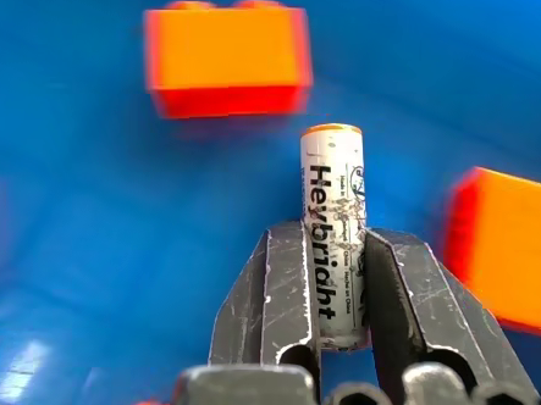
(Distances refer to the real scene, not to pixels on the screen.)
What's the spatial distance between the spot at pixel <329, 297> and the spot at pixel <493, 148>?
0.064 m.
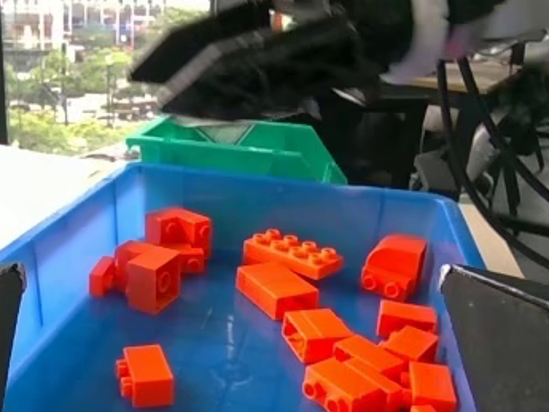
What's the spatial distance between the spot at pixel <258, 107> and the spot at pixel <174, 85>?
0.038 m.
